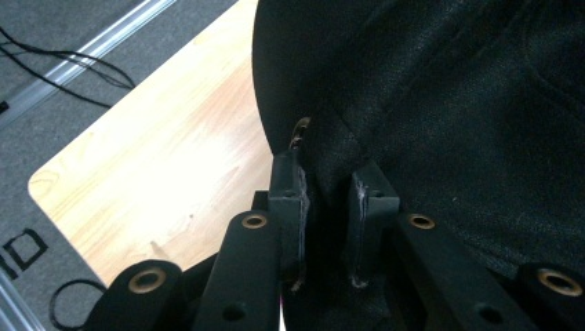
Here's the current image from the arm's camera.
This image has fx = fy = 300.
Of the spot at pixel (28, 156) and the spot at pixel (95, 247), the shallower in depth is the spot at pixel (95, 247).
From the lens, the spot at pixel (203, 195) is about 415 millimeters away.
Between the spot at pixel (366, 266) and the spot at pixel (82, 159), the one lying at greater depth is the spot at pixel (82, 159).
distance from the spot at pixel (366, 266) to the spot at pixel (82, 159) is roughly 465 millimeters
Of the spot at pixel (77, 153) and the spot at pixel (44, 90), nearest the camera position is the spot at pixel (77, 153).
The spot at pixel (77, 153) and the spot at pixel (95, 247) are 135 millimeters apart.
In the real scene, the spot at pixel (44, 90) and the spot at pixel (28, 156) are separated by 242 millimeters, point to point.
